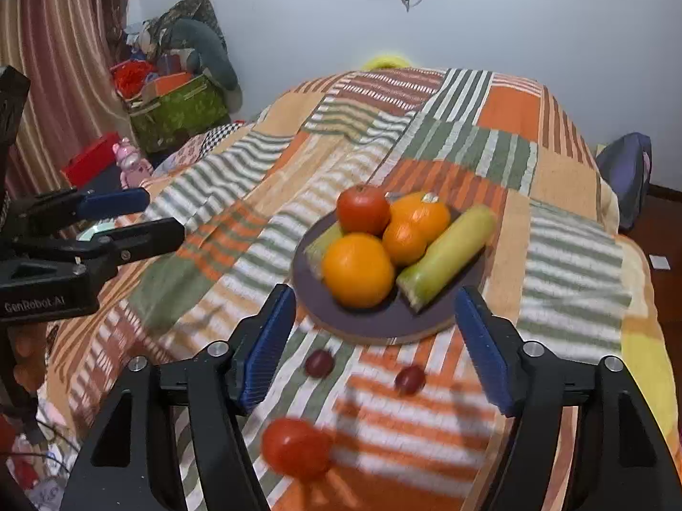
Q: How wide do my fingers need to spread to hold the red tomato at (362, 209)?
A: roughly 49 mm
Q: Determine the distance from the red tomato at (362, 209) to the dark purple plate at (353, 324).
A: roughly 100 mm
Q: Depth to the red tomato at (362, 209), please.
A: roughly 260 mm
